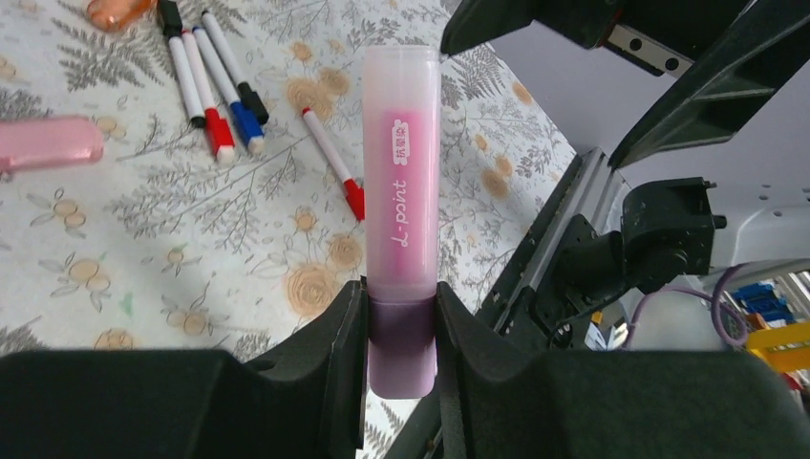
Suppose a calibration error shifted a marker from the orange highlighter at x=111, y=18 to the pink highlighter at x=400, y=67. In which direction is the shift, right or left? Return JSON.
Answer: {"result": "right"}
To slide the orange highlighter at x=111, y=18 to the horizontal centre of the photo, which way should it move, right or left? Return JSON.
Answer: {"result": "right"}
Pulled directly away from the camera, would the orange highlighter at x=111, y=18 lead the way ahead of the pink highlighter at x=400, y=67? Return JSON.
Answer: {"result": "yes"}
